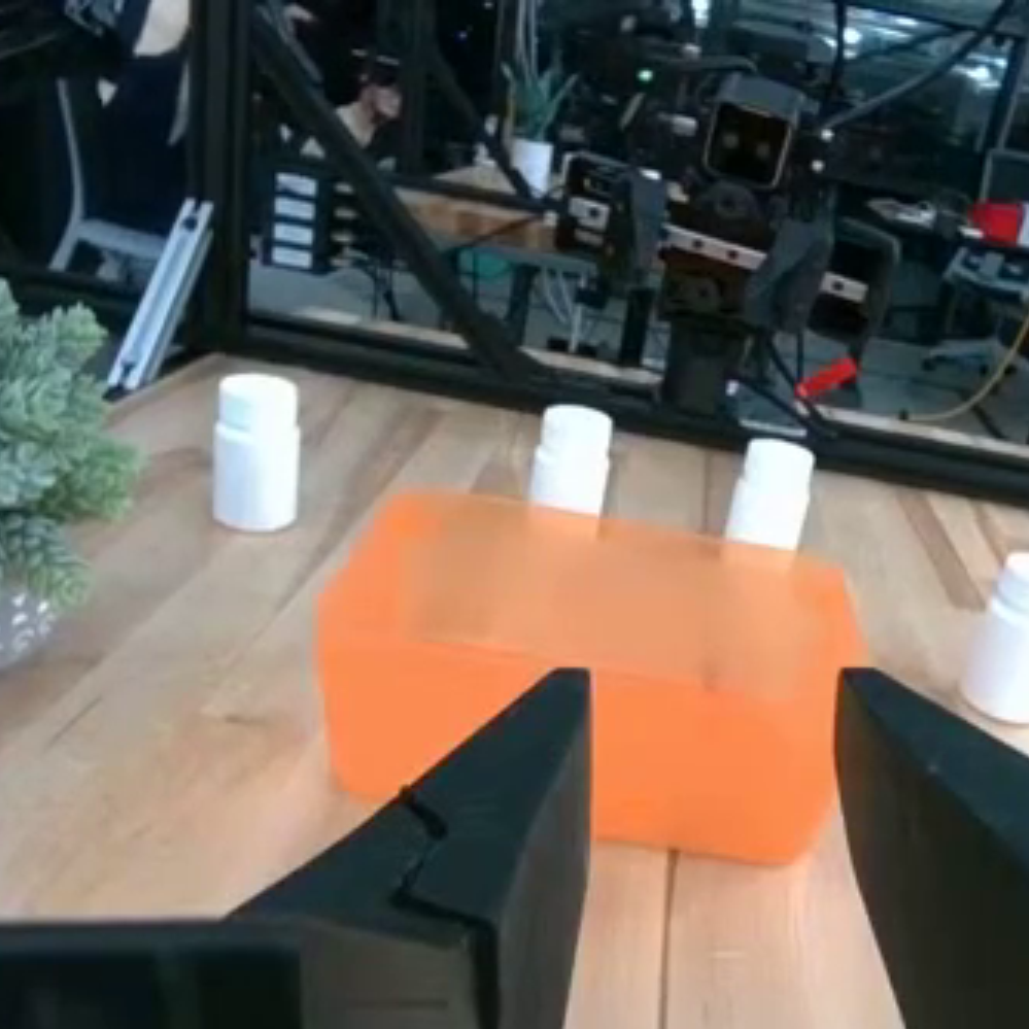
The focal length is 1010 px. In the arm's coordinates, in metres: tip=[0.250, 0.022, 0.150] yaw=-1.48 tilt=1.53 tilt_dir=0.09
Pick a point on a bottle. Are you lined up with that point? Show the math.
Bottle: at (1027, 628)
Going straight down, the gripper lands: below the picture
Gap right in the picture ≈ 0.181 m
Gap up in the picture ≈ 0.311 m
Picture right, in the arm's axes = (cos(yaw), sin(yaw)) = (cos(-1.48), sin(-1.48)) = (0.091, -0.996)
Picture up, in the arm's axes = (-sin(yaw), cos(yaw)) = (0.996, 0.091)
Move = gap right · picture right + gap up · picture up = 0.181 · (0.091, -0.996) + 0.311 · (0.996, 0.091) = (0.326, -0.152) m
Target = tip + move = (0.250, 0.022) + (0.326, -0.152) = (0.576, -0.130) m
Length of the move = √(0.326² + (-0.152)²) = 0.360 m
Lined up (within 0.02 m)? 0.360 ≥ 0.02, so no
